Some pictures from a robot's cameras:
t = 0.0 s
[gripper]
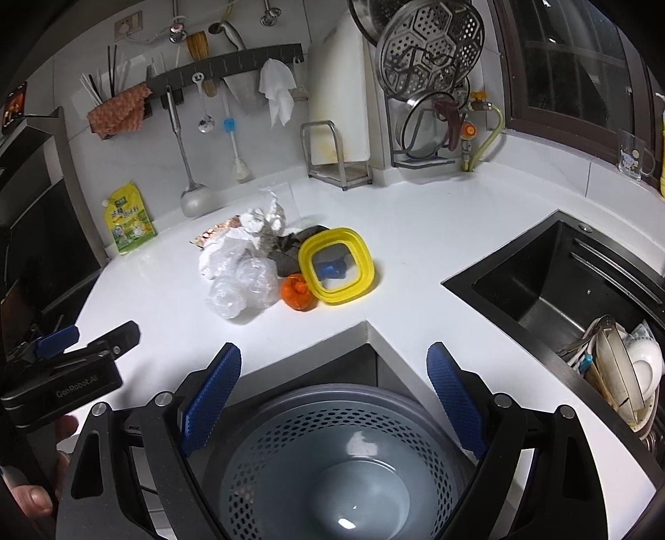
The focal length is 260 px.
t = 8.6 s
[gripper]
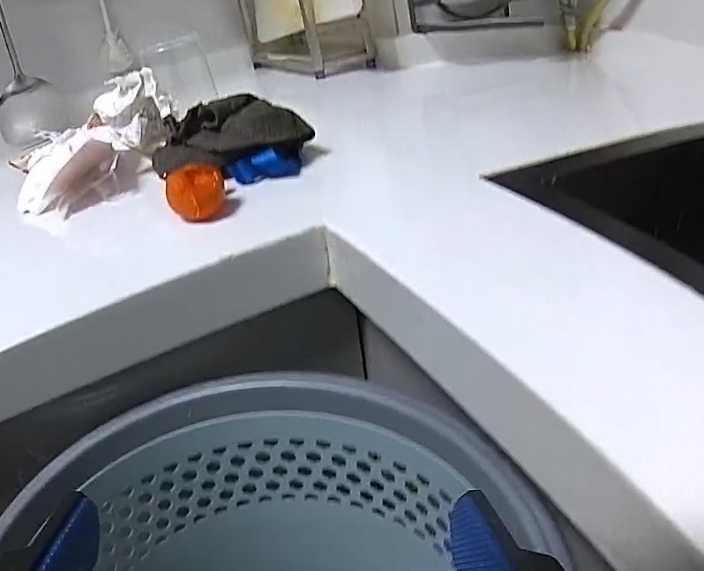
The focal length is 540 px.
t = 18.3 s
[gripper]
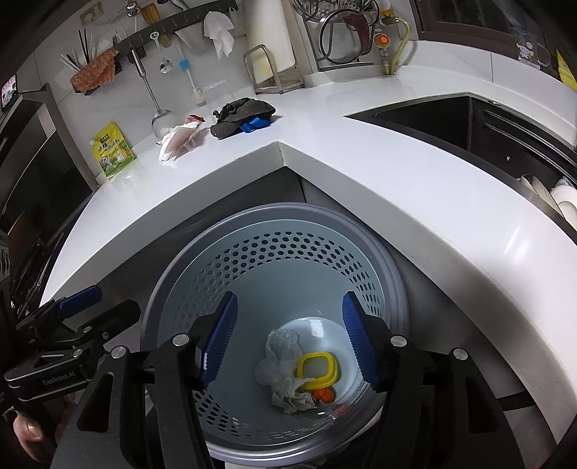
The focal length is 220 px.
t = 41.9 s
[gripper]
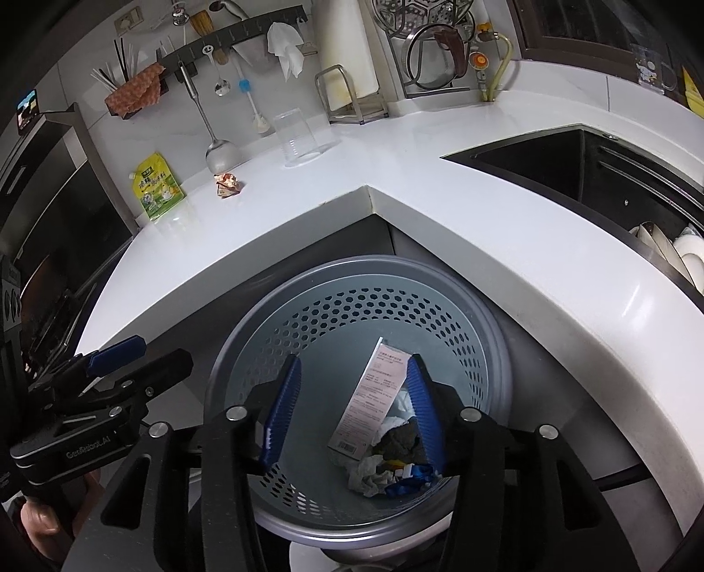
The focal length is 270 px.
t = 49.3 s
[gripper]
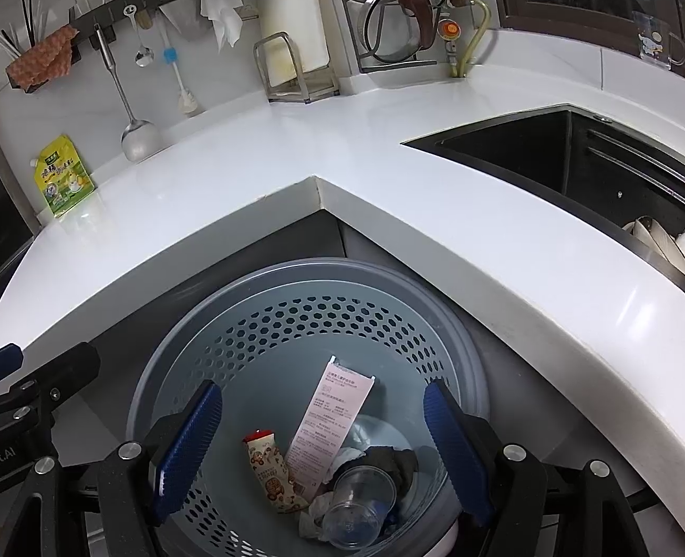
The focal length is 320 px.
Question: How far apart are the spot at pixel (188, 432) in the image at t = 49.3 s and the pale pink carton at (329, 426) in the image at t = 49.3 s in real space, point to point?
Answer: 29.3 centimeters

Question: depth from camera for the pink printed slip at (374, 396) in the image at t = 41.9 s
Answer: 35.1 centimeters

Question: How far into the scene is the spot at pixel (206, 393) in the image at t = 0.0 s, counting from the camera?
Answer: 7.8 centimeters

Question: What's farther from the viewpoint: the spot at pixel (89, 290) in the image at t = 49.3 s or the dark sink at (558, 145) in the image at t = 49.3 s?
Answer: the dark sink at (558, 145) in the image at t = 49.3 s

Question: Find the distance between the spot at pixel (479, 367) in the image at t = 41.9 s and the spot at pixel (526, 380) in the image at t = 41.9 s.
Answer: 4.5 centimeters

